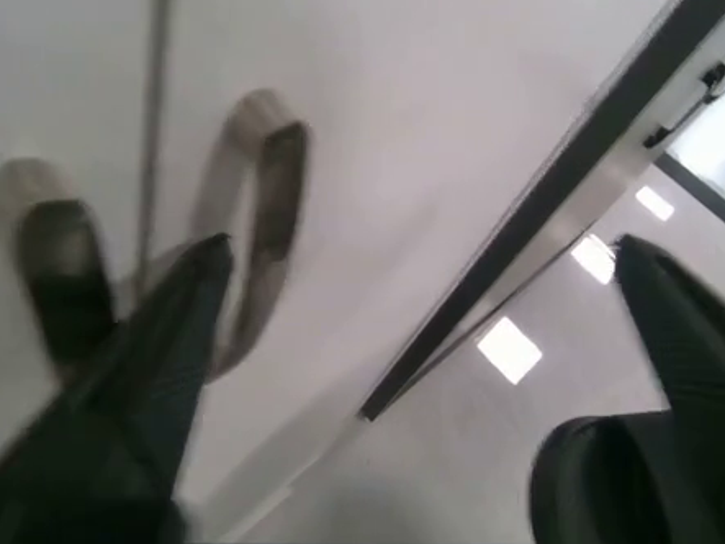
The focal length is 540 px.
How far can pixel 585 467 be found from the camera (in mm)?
250

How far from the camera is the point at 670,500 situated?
0.234m

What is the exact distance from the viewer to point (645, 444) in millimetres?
246

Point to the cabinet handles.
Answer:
[261,199]

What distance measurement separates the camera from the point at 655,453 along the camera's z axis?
244 mm

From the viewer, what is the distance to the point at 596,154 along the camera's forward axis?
0.494 meters
